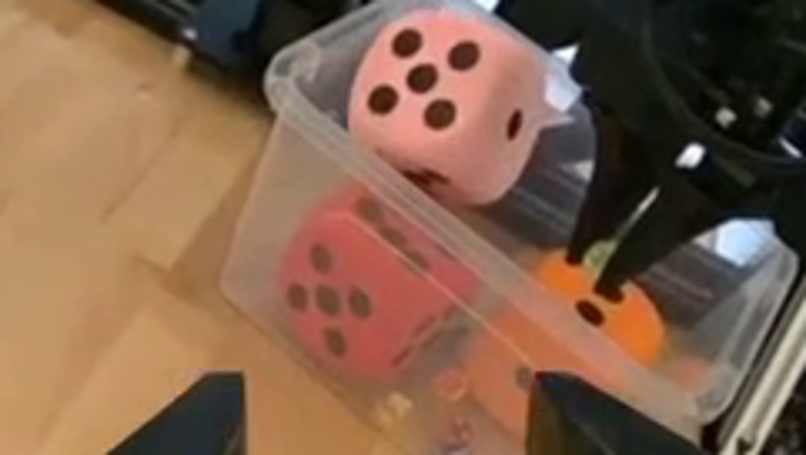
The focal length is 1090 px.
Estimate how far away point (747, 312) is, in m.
0.539
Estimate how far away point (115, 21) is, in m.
0.754
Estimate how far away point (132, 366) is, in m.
0.556
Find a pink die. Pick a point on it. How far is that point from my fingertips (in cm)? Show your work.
Where the fingertips would meet: at (378, 423), depth ≈ 11.0 cm
Pink die: at (446, 95), depth ≈ 54.7 cm
Forward = object depth − fingertip depth = 54.7 − 11.0 = 43.7 cm
Right of the fingertips ≈ 7.5 cm
Down from the fingertips ≈ -8.9 cm
Distance = √(forward² + right² + down²) = √(43.7² + 7.5² + (-8.9)²) = 45.2 cm
